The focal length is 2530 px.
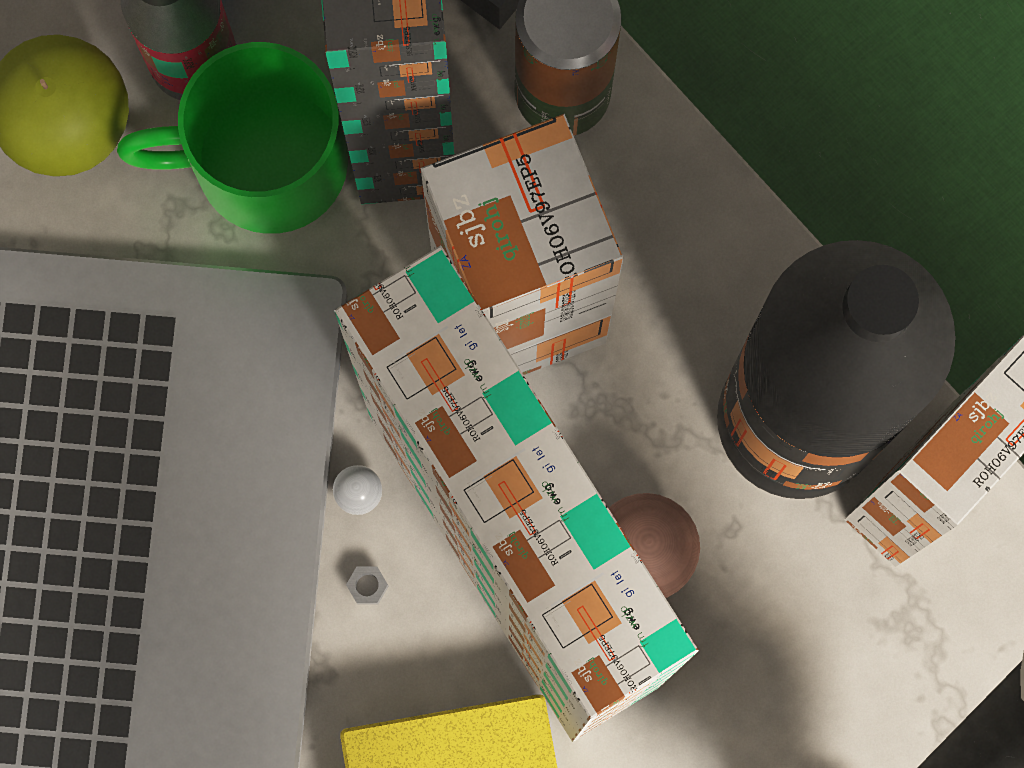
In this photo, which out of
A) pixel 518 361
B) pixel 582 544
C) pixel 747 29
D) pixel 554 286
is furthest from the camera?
pixel 747 29

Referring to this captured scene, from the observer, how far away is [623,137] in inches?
54.78

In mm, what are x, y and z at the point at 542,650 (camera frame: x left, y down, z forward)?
(-13, 115, 1089)

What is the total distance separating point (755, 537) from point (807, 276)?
26.7 cm

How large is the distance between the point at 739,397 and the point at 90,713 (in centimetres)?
38.0

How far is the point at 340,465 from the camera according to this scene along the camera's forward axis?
1360 mm

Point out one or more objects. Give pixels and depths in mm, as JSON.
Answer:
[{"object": "mug", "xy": [255, 138], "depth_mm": 1387}, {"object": "box", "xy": [528, 241], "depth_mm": 1166}]

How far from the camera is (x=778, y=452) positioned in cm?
123.9

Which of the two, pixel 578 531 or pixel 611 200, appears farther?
pixel 611 200

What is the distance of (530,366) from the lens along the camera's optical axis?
1.350 m

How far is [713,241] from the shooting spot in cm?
138.1

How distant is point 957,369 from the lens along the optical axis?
6.546ft

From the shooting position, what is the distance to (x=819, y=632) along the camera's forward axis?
1345 mm

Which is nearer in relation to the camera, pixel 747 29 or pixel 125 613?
pixel 125 613

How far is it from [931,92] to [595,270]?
934 millimetres

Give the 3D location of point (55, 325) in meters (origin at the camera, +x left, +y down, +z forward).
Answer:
(0.246, -0.031, 1.359)

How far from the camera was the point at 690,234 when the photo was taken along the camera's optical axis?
4.535 feet

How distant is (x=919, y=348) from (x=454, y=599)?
1.146 ft
